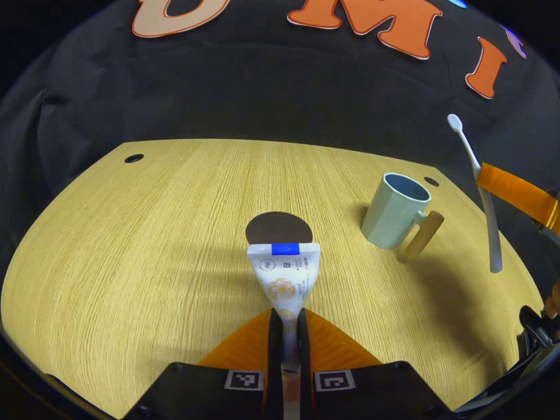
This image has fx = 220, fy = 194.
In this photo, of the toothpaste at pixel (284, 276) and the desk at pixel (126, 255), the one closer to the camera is the toothpaste.
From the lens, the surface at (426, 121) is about 18.7 in away.
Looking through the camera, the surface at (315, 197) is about 14.8 in away.
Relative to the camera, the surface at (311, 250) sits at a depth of 4.9 in.
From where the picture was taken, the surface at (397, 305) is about 8.6 in away.
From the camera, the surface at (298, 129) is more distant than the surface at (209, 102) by 3.3 in.
